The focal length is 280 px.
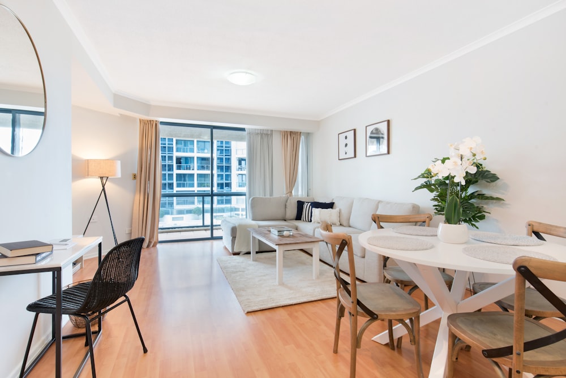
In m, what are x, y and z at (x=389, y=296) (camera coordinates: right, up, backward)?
(0.65, -0.66, -1.69)

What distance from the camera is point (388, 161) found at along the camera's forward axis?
4.07 m

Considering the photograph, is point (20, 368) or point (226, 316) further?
point (226, 316)

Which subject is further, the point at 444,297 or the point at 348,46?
the point at 348,46

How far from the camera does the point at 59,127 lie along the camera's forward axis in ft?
7.00

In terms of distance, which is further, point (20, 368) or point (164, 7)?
point (164, 7)

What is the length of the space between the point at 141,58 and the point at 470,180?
367cm

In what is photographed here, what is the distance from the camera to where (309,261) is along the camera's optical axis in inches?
162

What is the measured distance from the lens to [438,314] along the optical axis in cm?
184

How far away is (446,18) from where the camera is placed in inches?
93.4

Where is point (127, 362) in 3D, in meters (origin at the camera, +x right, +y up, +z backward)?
(-1.01, -1.13, -1.80)

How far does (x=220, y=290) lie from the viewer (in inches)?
120

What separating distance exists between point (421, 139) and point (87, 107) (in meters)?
4.89

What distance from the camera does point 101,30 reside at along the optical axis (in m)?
2.53

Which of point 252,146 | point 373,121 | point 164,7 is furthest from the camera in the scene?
point 252,146

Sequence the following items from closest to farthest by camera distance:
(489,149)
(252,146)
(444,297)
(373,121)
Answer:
(444,297) < (489,149) < (373,121) < (252,146)

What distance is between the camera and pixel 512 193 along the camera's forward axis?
2.56m

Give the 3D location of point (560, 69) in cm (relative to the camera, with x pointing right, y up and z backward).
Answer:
(224, 97, -224)

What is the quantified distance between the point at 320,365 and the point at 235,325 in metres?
0.81

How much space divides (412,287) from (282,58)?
264 cm

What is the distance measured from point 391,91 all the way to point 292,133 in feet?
8.32

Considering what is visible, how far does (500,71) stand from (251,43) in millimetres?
2417

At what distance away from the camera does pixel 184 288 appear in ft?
10.1
